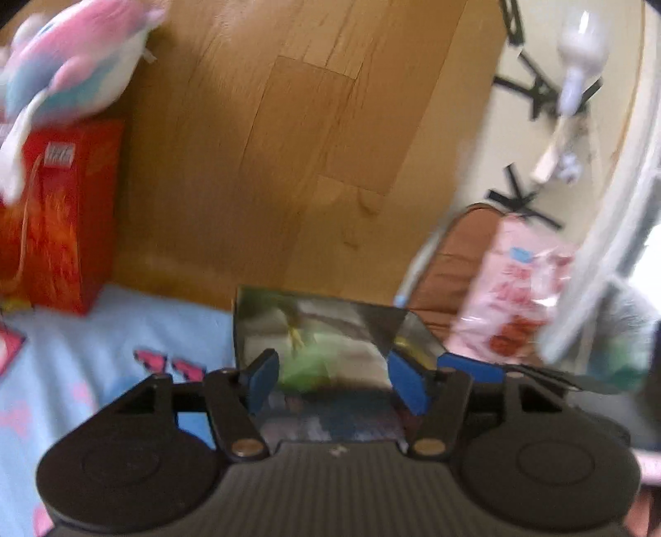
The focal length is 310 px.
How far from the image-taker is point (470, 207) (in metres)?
0.400

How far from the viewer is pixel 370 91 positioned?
28.4cm

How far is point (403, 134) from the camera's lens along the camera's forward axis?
317 millimetres

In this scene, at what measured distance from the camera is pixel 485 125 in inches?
13.53

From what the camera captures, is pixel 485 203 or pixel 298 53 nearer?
pixel 298 53

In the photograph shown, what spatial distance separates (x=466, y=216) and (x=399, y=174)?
128 mm

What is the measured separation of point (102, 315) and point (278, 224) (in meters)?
0.230

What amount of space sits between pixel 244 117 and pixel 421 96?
197 millimetres

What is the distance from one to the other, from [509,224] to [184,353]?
409mm

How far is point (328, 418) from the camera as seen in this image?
0.205 metres

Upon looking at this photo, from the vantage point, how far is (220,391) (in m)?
0.082

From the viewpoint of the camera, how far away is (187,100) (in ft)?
0.836

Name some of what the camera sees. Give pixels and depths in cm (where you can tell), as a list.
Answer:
- light blue patterned cloth [103,351]: 21.9 cm
- shiny foil snack bag [318,343]: 23.6 cm
- pink snack bag [512,289]: 37.4 cm
- wooden board [289,145]: 30.7 cm
- red box [54,215]

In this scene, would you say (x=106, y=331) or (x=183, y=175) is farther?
(x=183, y=175)

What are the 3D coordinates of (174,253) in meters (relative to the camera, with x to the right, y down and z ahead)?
(-0.201, -0.038, 0.341)

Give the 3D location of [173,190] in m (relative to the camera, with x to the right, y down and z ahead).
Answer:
(-0.187, -0.106, 0.303)

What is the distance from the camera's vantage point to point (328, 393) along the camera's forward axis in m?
0.193
